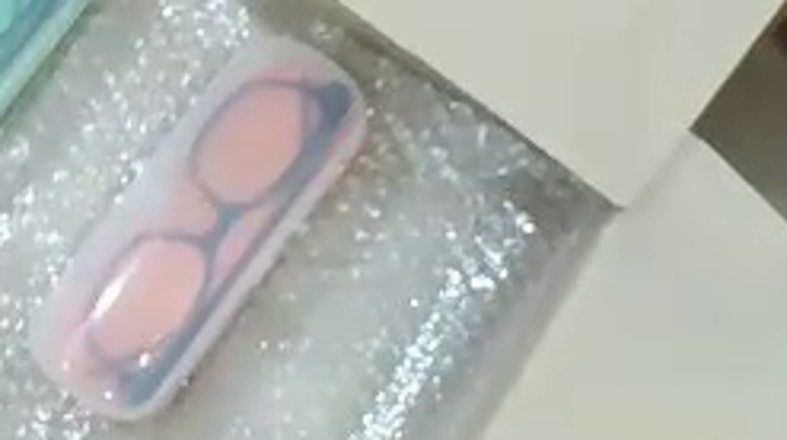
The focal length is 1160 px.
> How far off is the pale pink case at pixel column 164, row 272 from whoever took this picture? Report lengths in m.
The pale pink case at pixel column 164, row 272 sits about 0.43 metres away.
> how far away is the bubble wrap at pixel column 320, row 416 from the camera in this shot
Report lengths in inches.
Roughly 18 inches.
